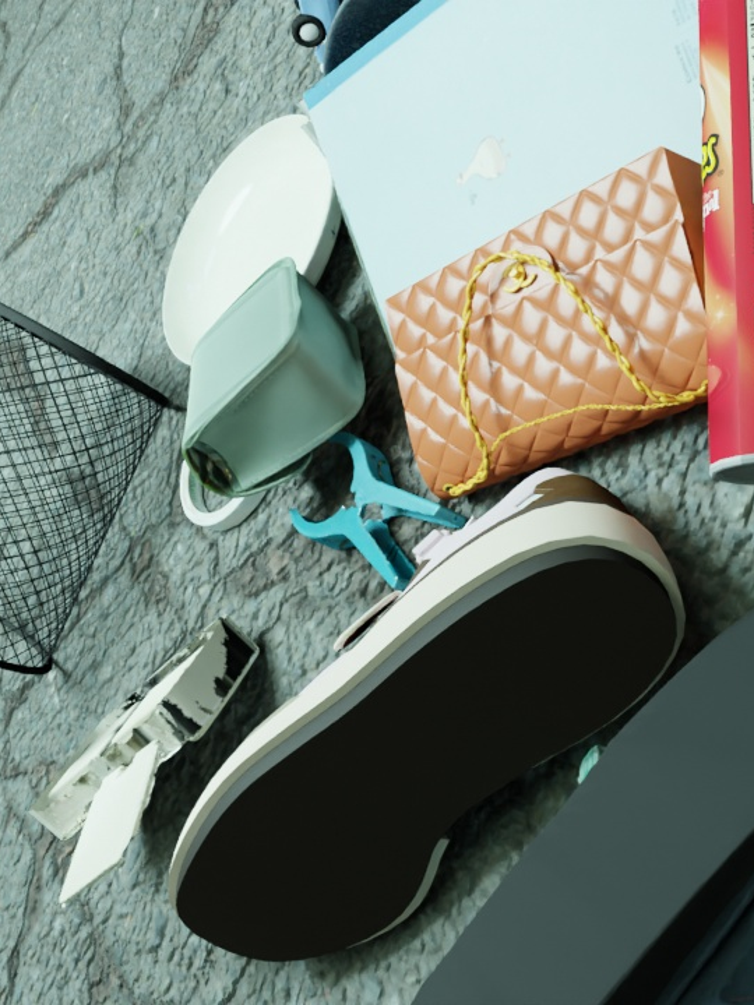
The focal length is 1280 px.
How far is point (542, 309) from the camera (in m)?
0.57
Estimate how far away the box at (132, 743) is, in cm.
70.6
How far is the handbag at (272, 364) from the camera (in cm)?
74.7
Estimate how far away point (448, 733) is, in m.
0.54
